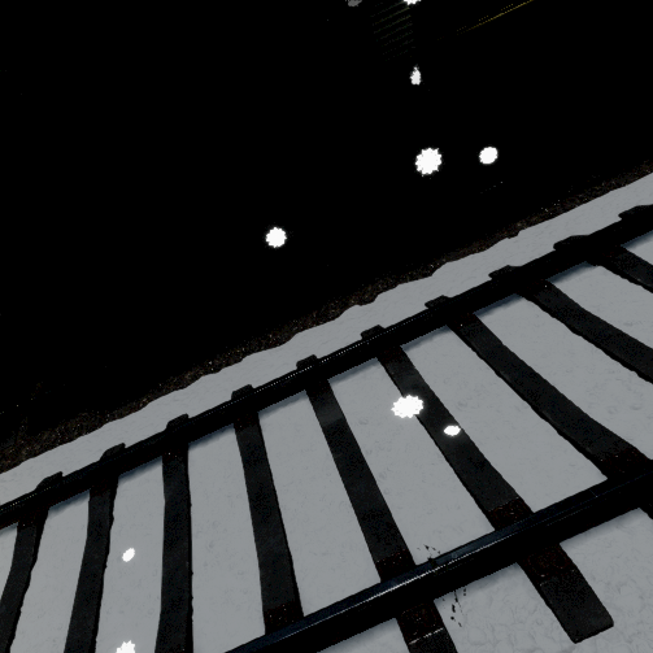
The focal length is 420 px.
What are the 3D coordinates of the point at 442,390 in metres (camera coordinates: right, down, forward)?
(0.98, 0.56, 3.60)

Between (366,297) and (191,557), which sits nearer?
(191,557)

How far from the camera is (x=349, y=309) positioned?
521 cm

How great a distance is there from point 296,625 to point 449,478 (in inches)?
55.1

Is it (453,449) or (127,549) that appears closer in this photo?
(453,449)

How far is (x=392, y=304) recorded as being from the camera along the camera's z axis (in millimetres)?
4928

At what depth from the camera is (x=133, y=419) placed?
4784 millimetres

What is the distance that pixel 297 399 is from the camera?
404 cm

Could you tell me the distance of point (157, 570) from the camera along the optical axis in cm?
304

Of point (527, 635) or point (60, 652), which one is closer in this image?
point (527, 635)

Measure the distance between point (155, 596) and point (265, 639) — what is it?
1.18 m

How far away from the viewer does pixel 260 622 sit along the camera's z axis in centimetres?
252

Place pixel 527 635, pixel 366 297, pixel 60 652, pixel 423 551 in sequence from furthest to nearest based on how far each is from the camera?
pixel 366 297, pixel 60 652, pixel 423 551, pixel 527 635

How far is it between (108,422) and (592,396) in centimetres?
506

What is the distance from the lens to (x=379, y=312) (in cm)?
491

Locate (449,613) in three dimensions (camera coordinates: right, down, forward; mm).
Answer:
(688, 1616, 2264)

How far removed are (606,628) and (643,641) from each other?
0.15 m

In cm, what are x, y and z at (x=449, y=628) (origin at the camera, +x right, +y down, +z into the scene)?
(67, 167, 221)

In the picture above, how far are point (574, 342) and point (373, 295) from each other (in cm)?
232

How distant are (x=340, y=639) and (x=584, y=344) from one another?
2.88 meters

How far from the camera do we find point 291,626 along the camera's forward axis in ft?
7.20

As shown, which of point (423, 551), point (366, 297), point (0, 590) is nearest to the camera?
point (423, 551)

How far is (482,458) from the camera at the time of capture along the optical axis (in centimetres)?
293
